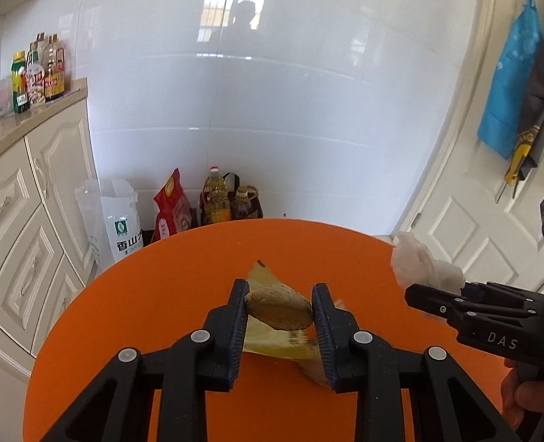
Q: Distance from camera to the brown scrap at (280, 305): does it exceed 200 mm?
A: No
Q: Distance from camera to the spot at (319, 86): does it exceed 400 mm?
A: Yes
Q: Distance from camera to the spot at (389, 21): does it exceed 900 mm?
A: No
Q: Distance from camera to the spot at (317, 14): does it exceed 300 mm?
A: Yes
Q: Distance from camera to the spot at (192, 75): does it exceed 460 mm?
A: Yes
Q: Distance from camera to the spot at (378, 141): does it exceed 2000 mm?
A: No
